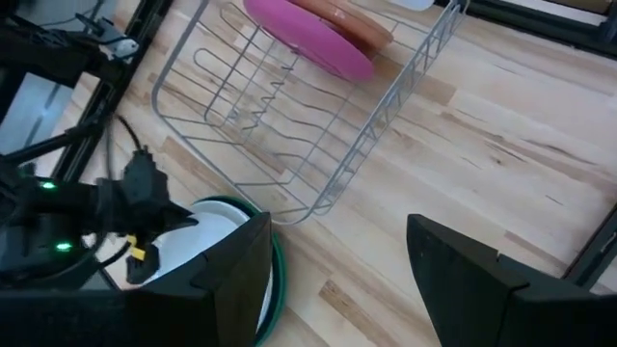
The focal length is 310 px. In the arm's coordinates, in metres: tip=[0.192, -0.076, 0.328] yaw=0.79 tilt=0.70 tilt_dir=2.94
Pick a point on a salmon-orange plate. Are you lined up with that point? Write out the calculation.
Salmon-orange plate: pixel (352, 23)
Spot straight below the gripper: (428, 236)
Gap right in the image ≈ -0.049 m
Gap up in the image ≈ 0.229 m
Image right, in the arm's axes = (cos(yaw), sin(yaw)) = (cos(0.79), sin(0.79)) = (0.704, 0.710)
Image up, in the arm's axes = (-sin(yaw), cos(yaw)) = (-0.710, 0.704)
Move = gap right × image right + gap up × image up = -0.049 × (0.704, 0.710) + 0.229 × (-0.710, 0.704) = (-0.197, 0.126) m
Goal = tip + move = (0.192, -0.076) + (-0.197, 0.126) = (-0.005, 0.050) m
Length of the move = √((-0.197)² + 0.126²) = 0.234 m
Lined up (within 0.02 m)? 0.234 ≥ 0.02, so no
